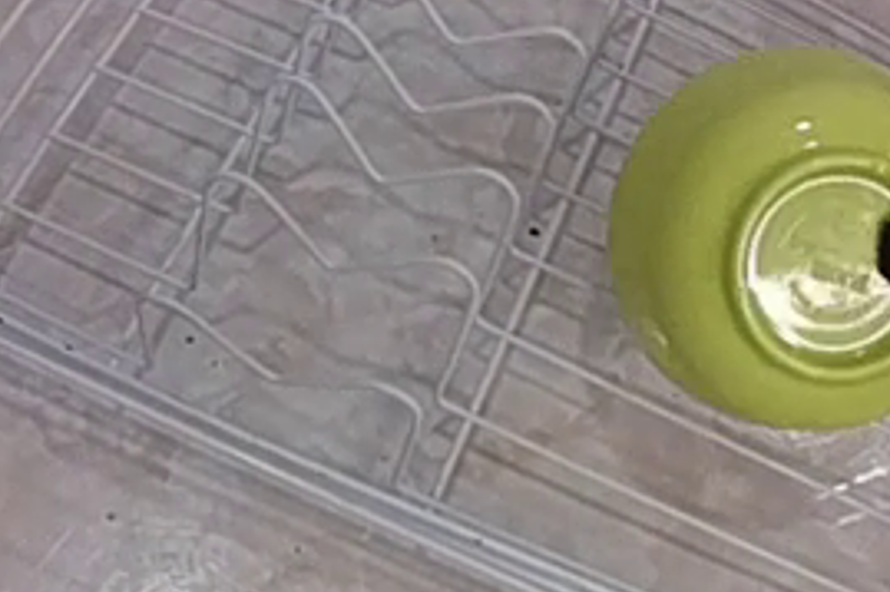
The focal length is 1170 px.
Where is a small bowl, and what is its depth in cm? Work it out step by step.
Location: (759, 190)
Endpoints: (771, 426), (812, 51)
Size in pixels = √((812 - 771)² + (426 - 51)²) = 377 px
True size ≈ 9.9 cm
Distance = focal length × true size / size in pixels = 1170 × 9.9 / 377 = 30.7 cm
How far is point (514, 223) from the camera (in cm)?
42.4
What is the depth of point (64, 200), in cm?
39.1
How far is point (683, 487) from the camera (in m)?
0.41
